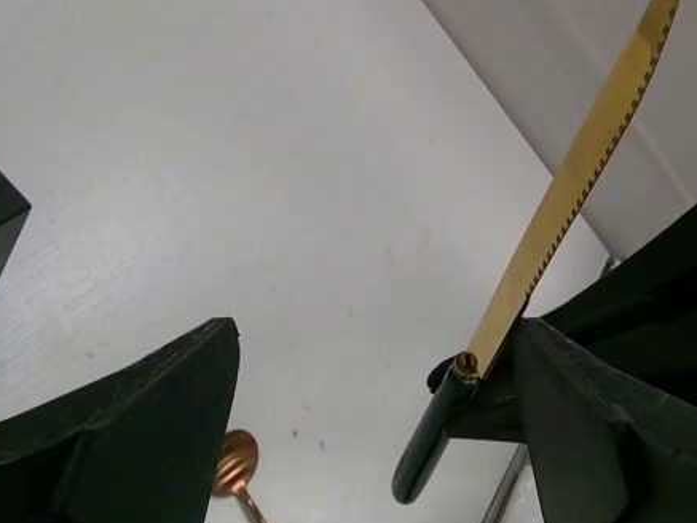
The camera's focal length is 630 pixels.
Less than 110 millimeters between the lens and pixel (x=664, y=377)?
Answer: No
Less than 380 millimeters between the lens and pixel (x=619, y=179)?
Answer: No
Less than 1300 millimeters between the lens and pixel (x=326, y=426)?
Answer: Yes
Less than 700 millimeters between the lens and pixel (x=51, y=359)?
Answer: Yes
